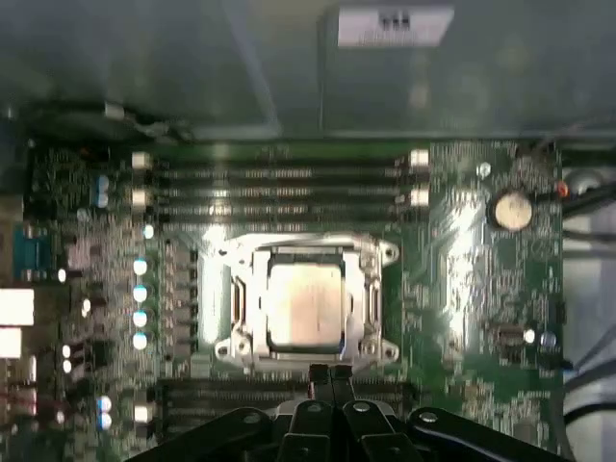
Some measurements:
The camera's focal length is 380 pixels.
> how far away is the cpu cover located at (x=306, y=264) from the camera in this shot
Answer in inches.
8.2 in
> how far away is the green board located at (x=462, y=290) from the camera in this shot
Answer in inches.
8.3 in
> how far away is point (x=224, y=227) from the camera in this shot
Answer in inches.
8.5 in
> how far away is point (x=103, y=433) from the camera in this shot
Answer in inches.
8.6 in
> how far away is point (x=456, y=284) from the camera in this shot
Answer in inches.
8.4 in
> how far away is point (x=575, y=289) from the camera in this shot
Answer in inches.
8.8 in
